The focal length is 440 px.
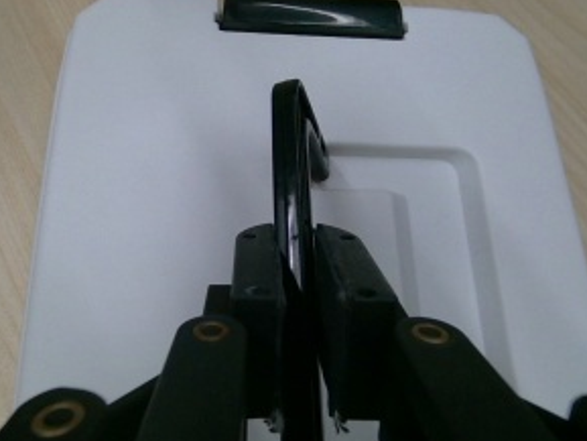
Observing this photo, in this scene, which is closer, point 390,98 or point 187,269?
point 187,269

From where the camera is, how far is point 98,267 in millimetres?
123

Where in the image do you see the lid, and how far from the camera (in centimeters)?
(145, 187), 13.2 centimeters

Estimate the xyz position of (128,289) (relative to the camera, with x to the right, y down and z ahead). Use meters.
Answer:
(-0.047, 0.020, 0.123)

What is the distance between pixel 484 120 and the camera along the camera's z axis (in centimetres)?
16.1

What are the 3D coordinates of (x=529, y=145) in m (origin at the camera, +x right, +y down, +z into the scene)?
(0.081, -0.026, 0.162)

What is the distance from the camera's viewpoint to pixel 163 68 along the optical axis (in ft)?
0.478

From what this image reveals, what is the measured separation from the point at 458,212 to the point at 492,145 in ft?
0.089

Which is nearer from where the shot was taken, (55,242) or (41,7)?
(55,242)

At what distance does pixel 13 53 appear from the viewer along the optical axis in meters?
0.168

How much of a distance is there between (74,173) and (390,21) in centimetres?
12.2

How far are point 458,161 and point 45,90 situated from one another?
157mm

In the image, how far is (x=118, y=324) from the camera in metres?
0.120

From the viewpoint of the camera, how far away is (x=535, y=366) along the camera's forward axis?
5.46 inches

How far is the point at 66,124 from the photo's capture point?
0.441 ft

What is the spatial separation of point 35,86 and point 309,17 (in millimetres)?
109

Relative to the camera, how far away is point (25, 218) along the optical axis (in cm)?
14.9

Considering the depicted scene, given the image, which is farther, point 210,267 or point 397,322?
point 210,267
